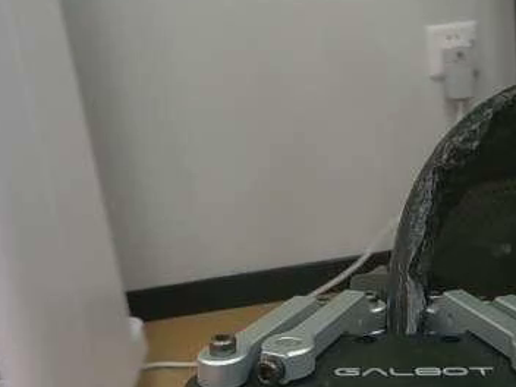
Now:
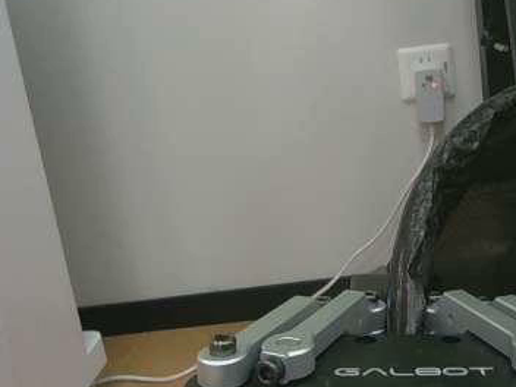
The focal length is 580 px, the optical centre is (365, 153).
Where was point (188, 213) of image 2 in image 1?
[211, 194]
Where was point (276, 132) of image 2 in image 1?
[303, 110]
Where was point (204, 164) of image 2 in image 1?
[228, 144]
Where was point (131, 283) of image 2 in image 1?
[148, 269]
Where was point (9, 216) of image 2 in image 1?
[72, 195]
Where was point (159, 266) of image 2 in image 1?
[178, 249]
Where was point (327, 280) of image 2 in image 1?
[353, 261]
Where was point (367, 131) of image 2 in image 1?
[394, 108]
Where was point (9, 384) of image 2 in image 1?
[87, 371]
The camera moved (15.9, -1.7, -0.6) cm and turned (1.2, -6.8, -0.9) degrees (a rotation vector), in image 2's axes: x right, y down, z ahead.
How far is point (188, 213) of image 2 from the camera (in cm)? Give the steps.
In image 1: (211, 194)
Lens distortion: small
Corrected for the turn = (211, 194) rotated by (-1.2, 6.8, 0.9) degrees = (282, 203)
Shift in x = 282 − 188 = 94 px
Pixels from centre = 282 − 365 = -83 px
Depth = (focal length × move right − pixels from centre × move ahead) ÷ shift = (580 × 15.9 − (-83) × (-0.6)) ÷ 94 = (9222 − 49.8) ÷ 94 = 9172.2 ÷ 94 = 97.6 cm
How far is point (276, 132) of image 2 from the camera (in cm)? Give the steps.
In image 1: (303, 110)
Lens distortion: small
Corrected for the turn = (303, 110) rotated by (-1.2, 6.8, 0.9) degrees = (373, 122)
Shift in x = 373 − 276 = 97 px
Pixels from centre = 373 − 365 = 8 px
Depth = (focal length × move right − pixels from centre × move ahead) ÷ shift = (580 × 15.9 − 8 × (-0.6)) ÷ 97 = (9222 − (-4.8)) ÷ 97 = 9226.8 ÷ 97 = 95.1 cm
